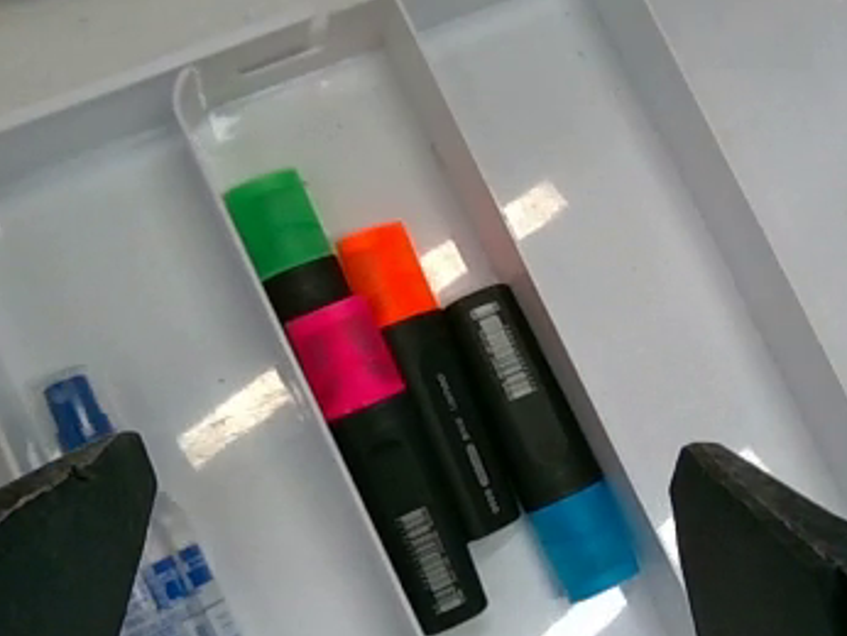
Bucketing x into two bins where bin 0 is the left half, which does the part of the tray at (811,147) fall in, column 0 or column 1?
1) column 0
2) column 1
2
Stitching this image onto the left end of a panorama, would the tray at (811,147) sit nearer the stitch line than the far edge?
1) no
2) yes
2
